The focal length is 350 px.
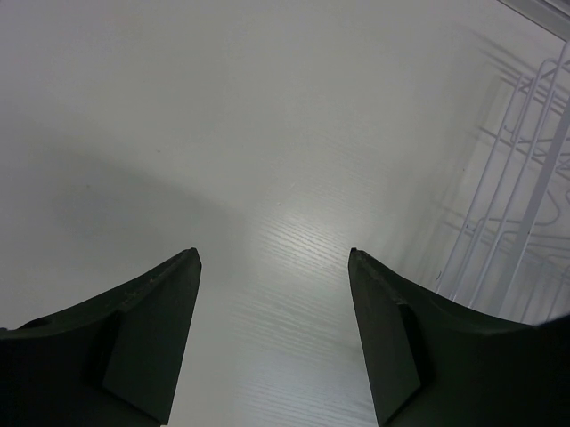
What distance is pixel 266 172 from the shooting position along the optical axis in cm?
32.3

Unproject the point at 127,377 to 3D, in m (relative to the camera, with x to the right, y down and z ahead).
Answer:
(-0.038, 0.039, 0.082)

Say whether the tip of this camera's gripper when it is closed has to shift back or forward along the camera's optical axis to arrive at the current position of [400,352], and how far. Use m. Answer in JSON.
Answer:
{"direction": "back", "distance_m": 0.066}

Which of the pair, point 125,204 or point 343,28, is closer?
point 125,204

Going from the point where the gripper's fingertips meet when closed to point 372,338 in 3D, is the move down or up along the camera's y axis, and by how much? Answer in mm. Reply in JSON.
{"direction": "down", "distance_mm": 22}

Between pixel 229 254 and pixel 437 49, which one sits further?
pixel 437 49

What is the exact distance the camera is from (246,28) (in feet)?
1.047

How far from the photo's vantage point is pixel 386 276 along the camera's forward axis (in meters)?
0.108

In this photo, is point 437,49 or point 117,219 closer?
point 117,219

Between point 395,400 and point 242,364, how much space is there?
26.0 centimetres

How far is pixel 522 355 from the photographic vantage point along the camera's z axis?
45mm

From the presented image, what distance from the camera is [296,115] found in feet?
1.076

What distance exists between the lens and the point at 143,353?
0.297ft

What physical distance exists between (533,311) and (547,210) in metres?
0.114

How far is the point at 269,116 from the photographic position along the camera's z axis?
323mm

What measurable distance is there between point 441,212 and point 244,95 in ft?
0.750

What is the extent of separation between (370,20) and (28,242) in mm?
370

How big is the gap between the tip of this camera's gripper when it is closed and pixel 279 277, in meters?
0.182

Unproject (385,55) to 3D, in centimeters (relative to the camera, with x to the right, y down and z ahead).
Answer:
(9.7, -15.8, 34.6)

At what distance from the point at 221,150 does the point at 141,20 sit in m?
0.132

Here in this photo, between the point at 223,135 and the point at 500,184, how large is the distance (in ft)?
0.969

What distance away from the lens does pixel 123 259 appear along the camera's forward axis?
0.300m

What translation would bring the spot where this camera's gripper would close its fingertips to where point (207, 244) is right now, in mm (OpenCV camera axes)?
(-66, 9, 164)

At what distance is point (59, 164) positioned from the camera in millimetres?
290

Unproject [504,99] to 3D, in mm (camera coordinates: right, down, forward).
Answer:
(234, -124, 374)
